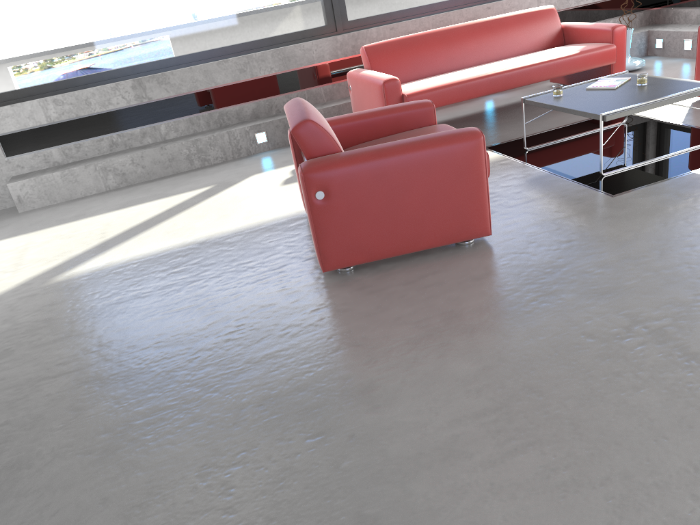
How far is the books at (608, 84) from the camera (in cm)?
479.6
